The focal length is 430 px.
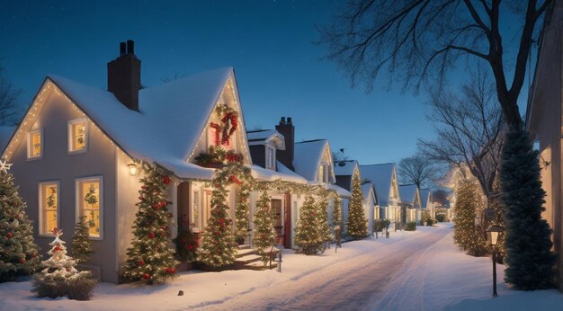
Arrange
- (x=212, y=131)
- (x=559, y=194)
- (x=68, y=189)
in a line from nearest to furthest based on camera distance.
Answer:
(x=559, y=194)
(x=68, y=189)
(x=212, y=131)

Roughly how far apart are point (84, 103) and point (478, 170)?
62.4ft

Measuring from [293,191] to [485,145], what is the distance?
916cm

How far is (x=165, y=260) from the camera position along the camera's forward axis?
1218 cm

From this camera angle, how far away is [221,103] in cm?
1766

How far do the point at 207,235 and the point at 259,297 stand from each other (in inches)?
166

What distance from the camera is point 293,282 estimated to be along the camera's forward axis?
1317 centimetres

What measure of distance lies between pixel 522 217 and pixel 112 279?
36.5 ft

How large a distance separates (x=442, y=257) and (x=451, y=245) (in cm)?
686

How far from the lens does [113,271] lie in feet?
41.6

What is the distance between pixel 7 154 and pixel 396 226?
1426 inches

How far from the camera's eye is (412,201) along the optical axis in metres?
58.0

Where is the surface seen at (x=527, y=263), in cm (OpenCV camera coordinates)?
(545, 240, 952)

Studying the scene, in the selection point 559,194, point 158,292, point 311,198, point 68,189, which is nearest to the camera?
point 559,194

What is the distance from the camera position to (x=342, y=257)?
768 inches

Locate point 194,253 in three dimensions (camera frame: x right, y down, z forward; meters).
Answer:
(-2.92, 3.31, 14.44)

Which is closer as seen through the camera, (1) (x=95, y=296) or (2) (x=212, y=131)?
(1) (x=95, y=296)

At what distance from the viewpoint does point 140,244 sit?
12133mm

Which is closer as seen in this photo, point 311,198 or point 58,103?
point 58,103

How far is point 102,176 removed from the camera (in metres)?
13.2

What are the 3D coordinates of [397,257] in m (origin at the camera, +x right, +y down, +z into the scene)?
(5.54, 4.86, 20.44)

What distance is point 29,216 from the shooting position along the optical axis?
15.8 meters

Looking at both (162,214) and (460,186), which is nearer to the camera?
(162,214)
